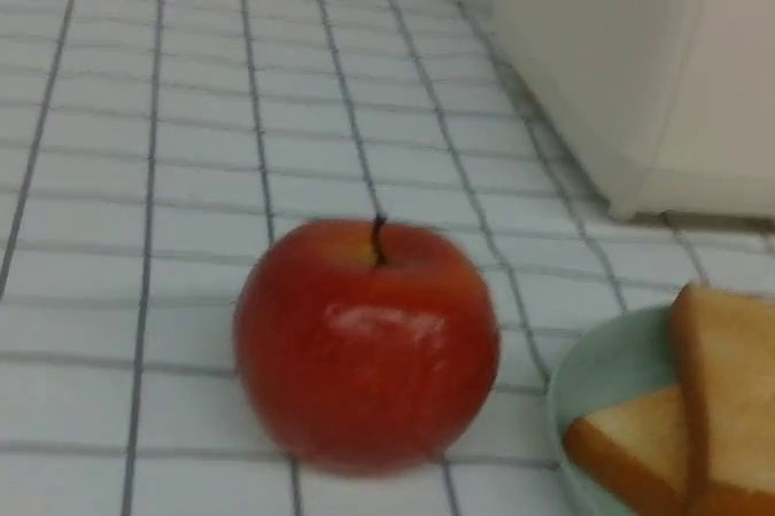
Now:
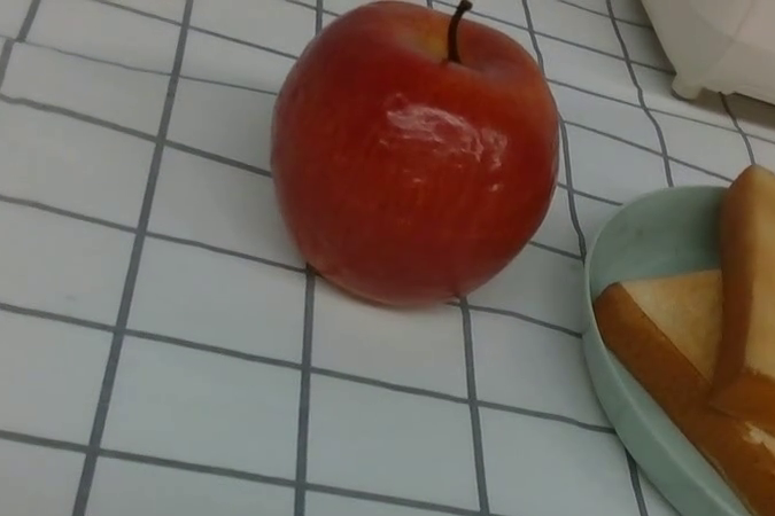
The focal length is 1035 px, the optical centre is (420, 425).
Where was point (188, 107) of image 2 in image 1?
[159, 329]
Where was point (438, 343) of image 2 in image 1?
[423, 500]
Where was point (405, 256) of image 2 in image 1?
[374, 431]
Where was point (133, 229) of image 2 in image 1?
[124, 454]
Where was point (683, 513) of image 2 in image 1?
out of view
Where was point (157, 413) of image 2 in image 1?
out of view
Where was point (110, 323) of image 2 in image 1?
out of view
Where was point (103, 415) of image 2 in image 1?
out of view
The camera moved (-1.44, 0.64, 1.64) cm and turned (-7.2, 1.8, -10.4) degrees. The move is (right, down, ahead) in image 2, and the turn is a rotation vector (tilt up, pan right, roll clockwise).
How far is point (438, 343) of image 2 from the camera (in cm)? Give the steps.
Match in image 1: (423, 500)
Lens distortion: small
Corrected for the turn = (423, 500) rotated by (7.2, -1.8, 10.4) degrees = (389, 367)
Disparity in x = 389 - 438 = -49 px
Pixels from centre = 389 - 420 = -31 px
Depth = (focal length * move right - pixels from centre * move ahead) / disparity = (1035 * (-1.44) - (-31) * 1.64) / (-49) = (-1490.4 - (-50.84)) / (-49) = -1439.56 / (-49) = 29.4 cm
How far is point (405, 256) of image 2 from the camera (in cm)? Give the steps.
Match in image 1: (374, 431)
Lens distortion: small
Corrected for the turn = (374, 431) rotated by (7.2, -1.8, 10.4) degrees = (353, 289)
Disparity in x = 353 - 405 = -52 px
Pixels from centre = 353 - 420 = -67 px
Depth = (focal length * move right - pixels from centre * move ahead) / disparity = (1035 * (-1.44) - (-67) * 1.64) / (-52) = (-1490.4 - (-109.88)) / (-52) = -1380.52 / (-52) = 26.5 cm
